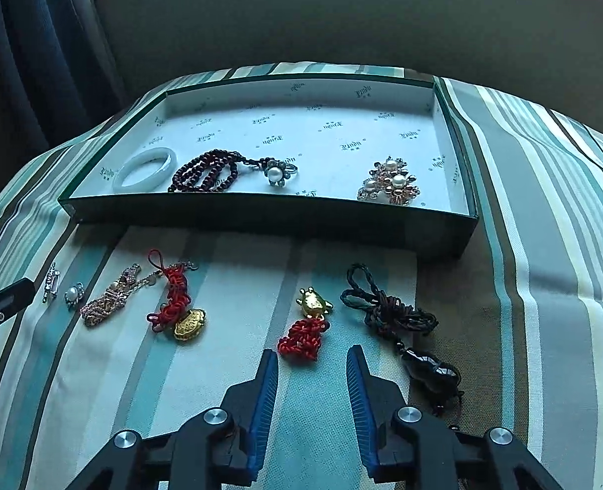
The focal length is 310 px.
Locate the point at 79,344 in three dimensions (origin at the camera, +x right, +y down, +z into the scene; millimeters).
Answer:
(-153, 62, 158)

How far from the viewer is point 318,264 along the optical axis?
0.582ft

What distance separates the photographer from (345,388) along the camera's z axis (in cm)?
13.0

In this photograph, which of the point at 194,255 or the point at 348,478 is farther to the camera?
the point at 194,255

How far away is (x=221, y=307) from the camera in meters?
0.166

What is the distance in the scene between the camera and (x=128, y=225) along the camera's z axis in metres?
0.225

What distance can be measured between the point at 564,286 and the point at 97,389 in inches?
12.11

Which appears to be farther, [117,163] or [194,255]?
[117,163]

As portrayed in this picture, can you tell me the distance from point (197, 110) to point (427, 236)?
0.327 m

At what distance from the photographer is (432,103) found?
28.1 cm

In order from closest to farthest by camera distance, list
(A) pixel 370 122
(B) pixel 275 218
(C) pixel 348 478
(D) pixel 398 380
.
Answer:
(C) pixel 348 478 → (D) pixel 398 380 → (B) pixel 275 218 → (A) pixel 370 122

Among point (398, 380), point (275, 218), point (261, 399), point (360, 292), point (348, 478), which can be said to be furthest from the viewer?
point (275, 218)

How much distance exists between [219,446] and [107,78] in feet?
3.403

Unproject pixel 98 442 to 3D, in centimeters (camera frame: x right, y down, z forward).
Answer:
(-11.8, 10.7, 11.6)

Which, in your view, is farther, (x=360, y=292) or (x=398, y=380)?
(x=360, y=292)

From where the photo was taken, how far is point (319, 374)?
136 mm

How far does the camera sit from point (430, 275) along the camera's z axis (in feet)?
0.536

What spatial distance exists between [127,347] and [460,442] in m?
0.177

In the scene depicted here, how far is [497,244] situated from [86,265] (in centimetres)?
30.8

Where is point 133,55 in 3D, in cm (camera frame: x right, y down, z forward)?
(-52.4, -61.3, 71.2)

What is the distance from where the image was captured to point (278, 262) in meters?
0.182

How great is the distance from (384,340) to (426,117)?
24.9 cm

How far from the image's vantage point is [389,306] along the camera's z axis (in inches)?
5.60
